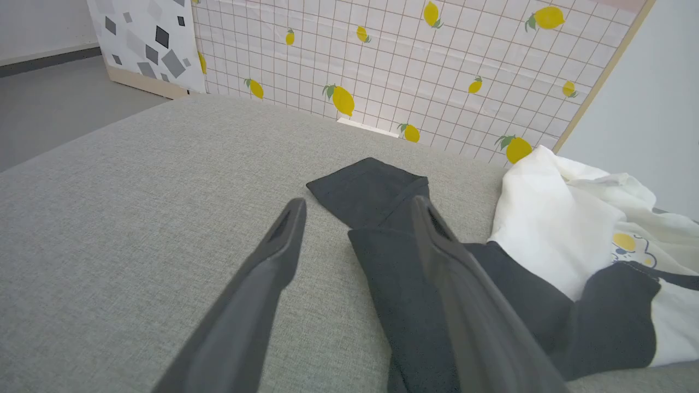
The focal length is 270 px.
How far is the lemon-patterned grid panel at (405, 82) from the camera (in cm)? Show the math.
Real span ≈ 121.2 cm
Endpoints: (206, 82), (597, 82)
Span in pixels = 597 - 206 = 391 px
Distance = focal length × real span / span in pixels = 270 × 121.2 / 391 = 83.7 cm
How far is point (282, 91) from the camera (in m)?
0.933
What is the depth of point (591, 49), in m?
0.619
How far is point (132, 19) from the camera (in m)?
0.933
